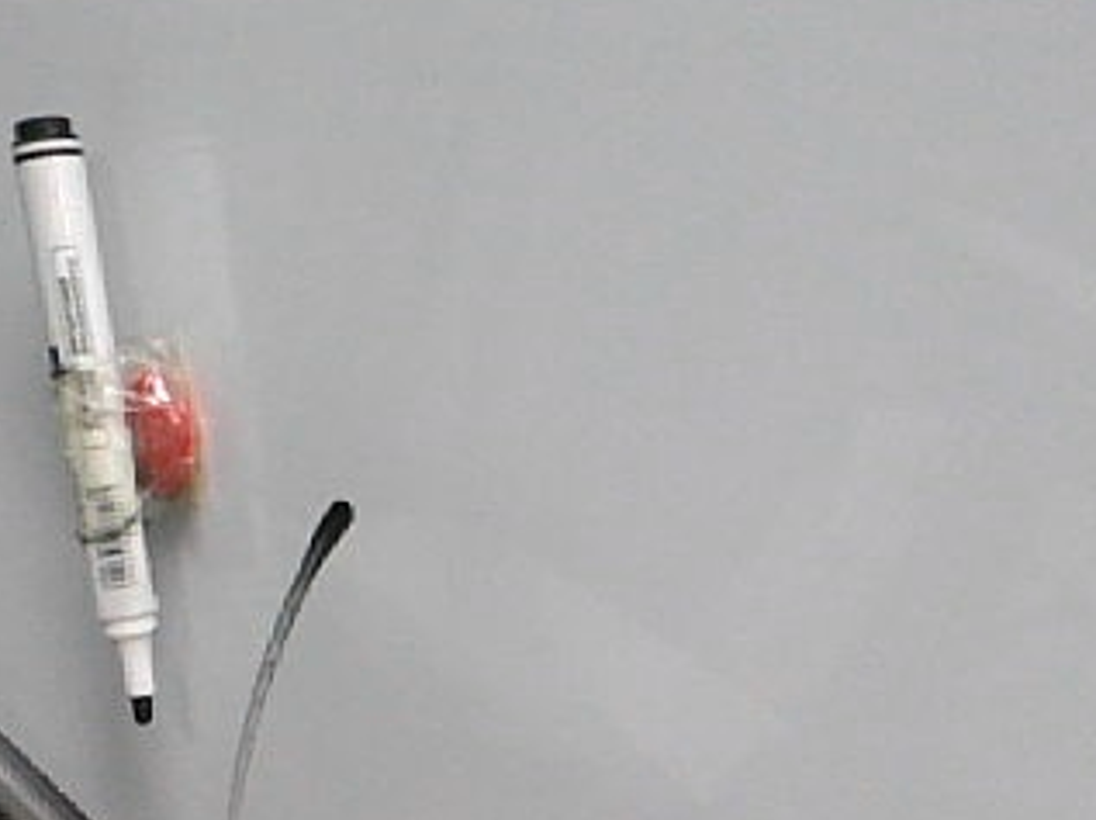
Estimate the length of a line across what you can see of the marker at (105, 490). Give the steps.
Physical span ≈ 14.2 cm
Opposite edges: (42, 120), (145, 720)
Span in pixels = √((145 - 42)² + (720 - 120)²) = 609 px
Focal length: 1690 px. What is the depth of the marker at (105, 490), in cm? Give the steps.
Distance from the camera = focal length · physical span / span in pixels = 1690 · 14.2 / 609 = 39.4 cm
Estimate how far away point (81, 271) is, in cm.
38.4
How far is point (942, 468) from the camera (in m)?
0.268
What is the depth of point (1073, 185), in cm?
24.4
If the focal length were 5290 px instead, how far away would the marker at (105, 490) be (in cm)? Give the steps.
Distance from the camera = focal length · physical span / span in pixels = 5290 · 14.2 / 609 = 123.3 cm
